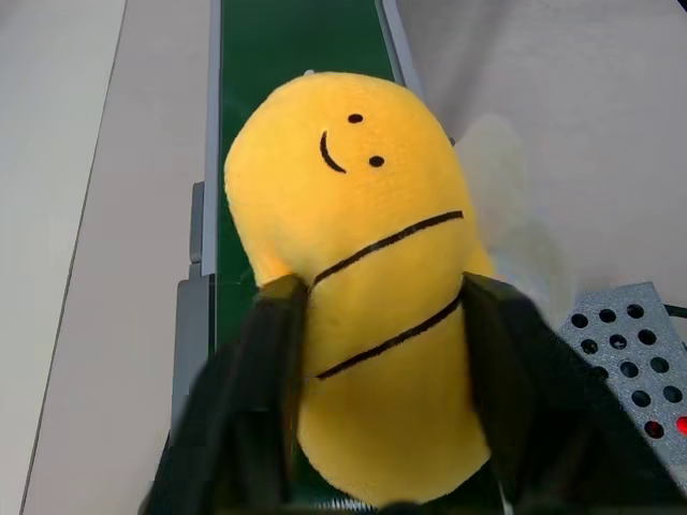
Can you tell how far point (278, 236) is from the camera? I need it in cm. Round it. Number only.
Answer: 10
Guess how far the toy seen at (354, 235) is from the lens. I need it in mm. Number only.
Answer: 86
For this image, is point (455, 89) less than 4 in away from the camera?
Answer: No
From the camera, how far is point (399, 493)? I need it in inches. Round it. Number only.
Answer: 4
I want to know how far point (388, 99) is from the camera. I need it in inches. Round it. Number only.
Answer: 4
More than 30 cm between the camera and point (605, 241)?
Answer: No
